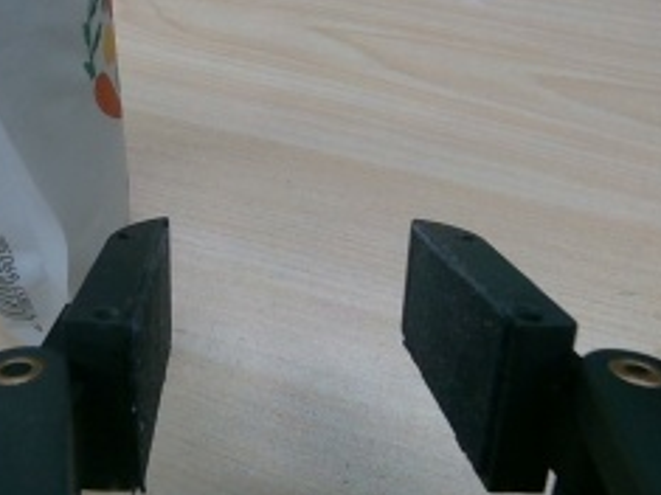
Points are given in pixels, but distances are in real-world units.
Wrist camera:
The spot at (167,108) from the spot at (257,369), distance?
0.103 m
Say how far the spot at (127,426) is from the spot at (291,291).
0.097 m
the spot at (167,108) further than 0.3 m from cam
No
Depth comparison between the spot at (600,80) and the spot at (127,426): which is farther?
The spot at (600,80)
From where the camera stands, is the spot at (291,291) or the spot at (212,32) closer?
The spot at (291,291)
